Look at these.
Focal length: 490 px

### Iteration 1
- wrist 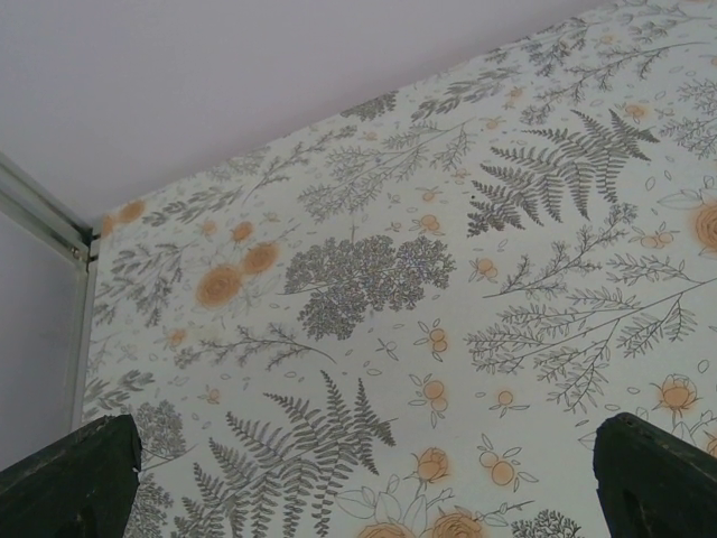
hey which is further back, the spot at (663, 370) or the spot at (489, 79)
the spot at (489, 79)
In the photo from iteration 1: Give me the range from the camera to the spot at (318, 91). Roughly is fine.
~47 cm
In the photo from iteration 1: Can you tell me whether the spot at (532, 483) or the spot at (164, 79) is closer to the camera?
the spot at (532, 483)

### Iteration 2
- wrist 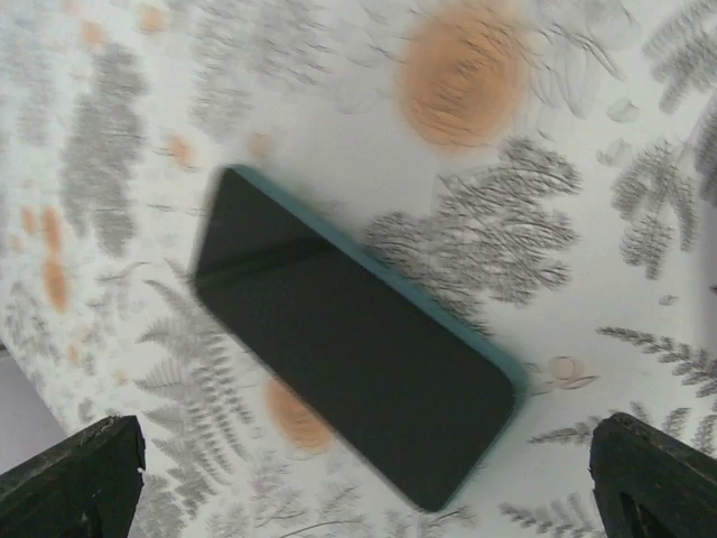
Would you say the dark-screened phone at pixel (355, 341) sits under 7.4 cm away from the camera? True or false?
false
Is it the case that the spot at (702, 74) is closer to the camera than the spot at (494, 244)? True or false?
true
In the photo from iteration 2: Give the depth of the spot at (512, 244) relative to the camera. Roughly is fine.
~14 cm
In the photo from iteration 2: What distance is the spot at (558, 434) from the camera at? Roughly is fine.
~14 cm
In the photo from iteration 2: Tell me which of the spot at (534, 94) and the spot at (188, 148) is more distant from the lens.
the spot at (188, 148)
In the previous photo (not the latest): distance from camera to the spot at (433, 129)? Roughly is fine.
~43 cm
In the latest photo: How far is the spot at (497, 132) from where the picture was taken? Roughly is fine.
~14 cm
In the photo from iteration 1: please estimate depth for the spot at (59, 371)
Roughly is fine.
~44 cm
